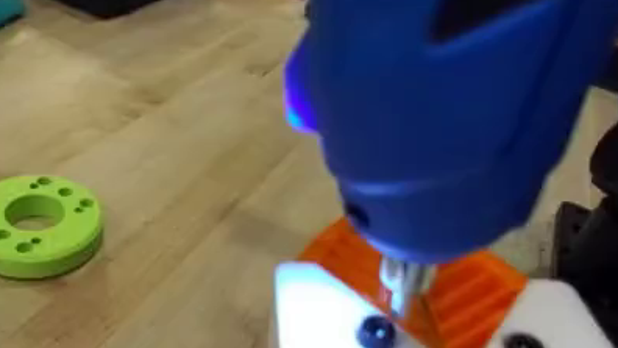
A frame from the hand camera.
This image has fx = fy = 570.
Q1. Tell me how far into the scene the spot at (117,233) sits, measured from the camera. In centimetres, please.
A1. 39.2 centimetres

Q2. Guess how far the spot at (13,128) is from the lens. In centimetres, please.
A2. 46.3 centimetres

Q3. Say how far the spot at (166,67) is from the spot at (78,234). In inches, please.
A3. 12.1 inches

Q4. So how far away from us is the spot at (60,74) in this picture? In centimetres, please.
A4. 55.4 centimetres

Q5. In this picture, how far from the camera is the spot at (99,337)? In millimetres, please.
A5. 318 millimetres

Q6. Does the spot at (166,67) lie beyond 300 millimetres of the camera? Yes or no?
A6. yes

